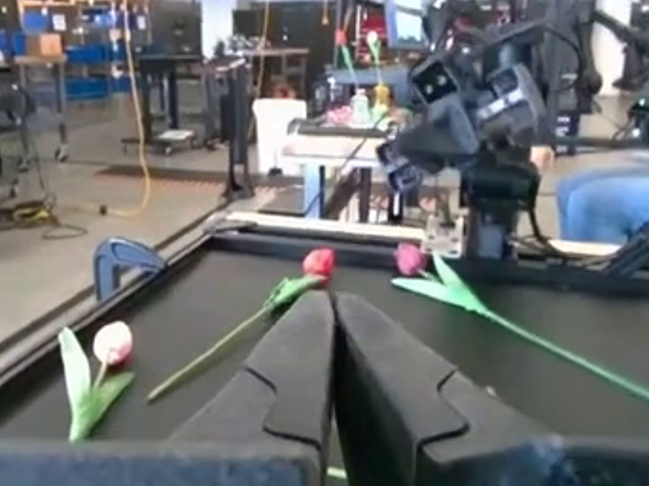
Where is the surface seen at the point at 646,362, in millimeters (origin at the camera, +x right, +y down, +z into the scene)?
(280, 104, 561)

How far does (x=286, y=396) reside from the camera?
0.223 feet

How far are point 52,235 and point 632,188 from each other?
10.261ft

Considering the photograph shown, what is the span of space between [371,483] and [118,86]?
19.970ft

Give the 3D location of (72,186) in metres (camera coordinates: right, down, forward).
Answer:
(-2.013, -0.453, 4.743)

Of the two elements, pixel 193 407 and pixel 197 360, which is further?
pixel 197 360

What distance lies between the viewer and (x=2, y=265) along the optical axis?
10.343 ft

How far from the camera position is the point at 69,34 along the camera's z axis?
16.831ft

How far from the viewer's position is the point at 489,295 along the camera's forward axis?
0.697 m

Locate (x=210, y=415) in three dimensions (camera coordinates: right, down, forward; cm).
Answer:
(-1.2, 1.8, 6.4)

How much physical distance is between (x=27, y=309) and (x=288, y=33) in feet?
10.420

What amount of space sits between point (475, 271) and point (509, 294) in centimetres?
6.2

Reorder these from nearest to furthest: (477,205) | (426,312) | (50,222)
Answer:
(426,312) < (477,205) < (50,222)

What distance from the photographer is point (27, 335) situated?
2.407 meters

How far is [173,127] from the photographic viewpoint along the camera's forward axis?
5759mm

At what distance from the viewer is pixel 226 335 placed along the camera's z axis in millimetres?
588

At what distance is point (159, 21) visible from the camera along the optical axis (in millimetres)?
5003

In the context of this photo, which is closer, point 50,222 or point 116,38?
point 50,222

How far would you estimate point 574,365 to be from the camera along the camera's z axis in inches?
21.62

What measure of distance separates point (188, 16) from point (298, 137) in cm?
361.2

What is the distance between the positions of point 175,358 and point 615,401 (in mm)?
363

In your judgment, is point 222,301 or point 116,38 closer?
point 222,301

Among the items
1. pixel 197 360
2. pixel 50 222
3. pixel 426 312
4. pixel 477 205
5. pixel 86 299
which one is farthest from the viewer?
pixel 50 222
